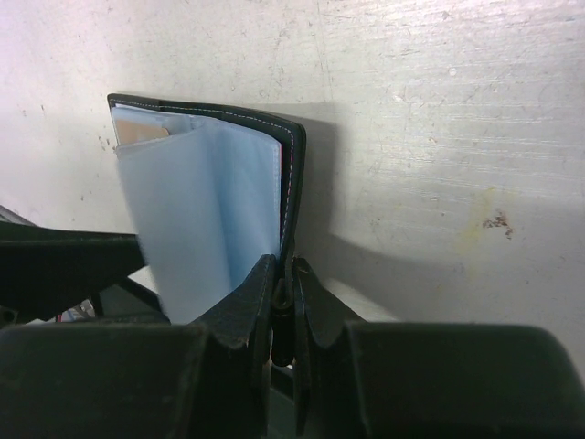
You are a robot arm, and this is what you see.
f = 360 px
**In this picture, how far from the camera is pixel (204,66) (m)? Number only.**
0.157

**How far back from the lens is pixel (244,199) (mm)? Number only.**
153

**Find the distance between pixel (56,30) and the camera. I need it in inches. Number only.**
9.2

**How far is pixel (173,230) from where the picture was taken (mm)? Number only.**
159

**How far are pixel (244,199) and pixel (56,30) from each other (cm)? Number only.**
19.6

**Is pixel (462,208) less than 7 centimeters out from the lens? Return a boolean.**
false

